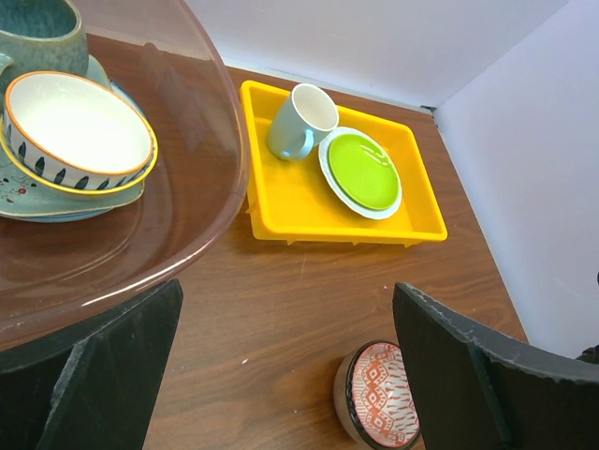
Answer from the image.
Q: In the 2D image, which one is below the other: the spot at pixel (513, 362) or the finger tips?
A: the spot at pixel (513, 362)
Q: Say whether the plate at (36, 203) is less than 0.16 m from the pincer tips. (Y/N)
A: N
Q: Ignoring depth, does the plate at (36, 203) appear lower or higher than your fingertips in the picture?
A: higher
